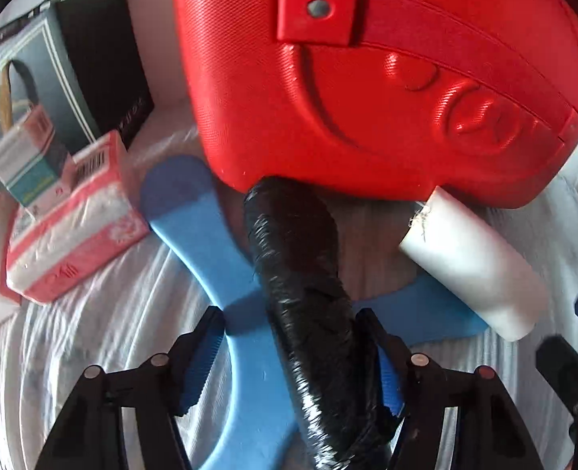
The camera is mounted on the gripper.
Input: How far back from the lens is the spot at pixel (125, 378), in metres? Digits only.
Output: 0.059
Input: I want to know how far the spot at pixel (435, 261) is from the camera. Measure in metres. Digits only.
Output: 0.096
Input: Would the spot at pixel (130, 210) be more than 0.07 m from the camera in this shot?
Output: Yes.
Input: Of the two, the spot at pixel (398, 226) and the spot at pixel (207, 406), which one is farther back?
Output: spot at pixel (398, 226)
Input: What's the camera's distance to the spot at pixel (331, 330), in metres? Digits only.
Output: 0.080
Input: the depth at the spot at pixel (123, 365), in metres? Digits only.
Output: 0.095
